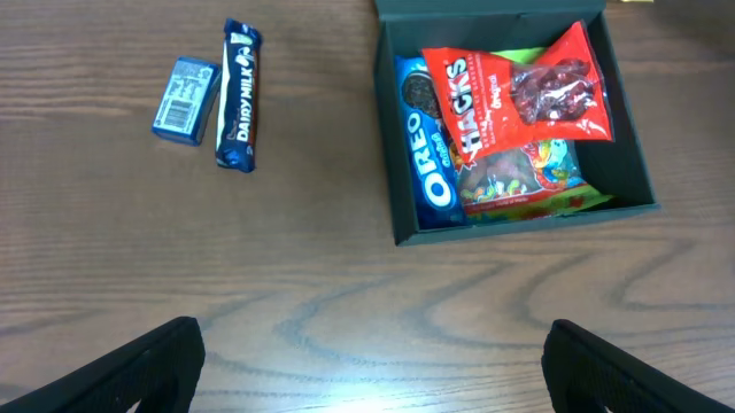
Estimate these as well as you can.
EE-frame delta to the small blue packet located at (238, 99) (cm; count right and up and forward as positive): -12.0, 1.2, 27.6
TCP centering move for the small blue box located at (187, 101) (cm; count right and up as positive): -16.6, 1.1
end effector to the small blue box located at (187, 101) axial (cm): 27.4
